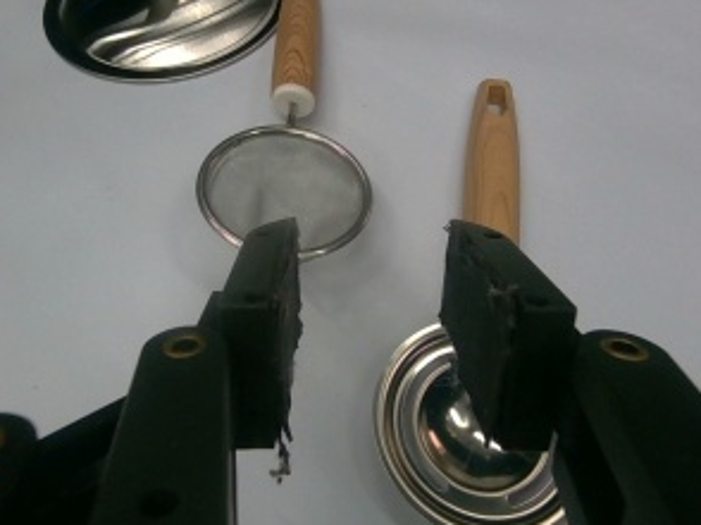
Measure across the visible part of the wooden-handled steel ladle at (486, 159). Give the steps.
True size ≈ 2.3 cm
Edges: (467, 159), (519, 161)
Size in pixels = √((519 − 467)² + (161 − 159)²) = 52 px
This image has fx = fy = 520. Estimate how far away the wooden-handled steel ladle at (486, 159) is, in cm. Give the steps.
Distance = focal length × true size ÷ size in pixels = 520 × 2.3 ÷ 52 = 23.0 cm
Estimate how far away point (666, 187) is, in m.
0.237
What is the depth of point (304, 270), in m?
0.219
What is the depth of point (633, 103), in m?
0.262
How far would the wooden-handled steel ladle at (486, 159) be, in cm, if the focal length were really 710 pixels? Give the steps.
Distance = focal length × true size ÷ size in pixels = 710 × 2.3 ÷ 52 = 31.4 cm
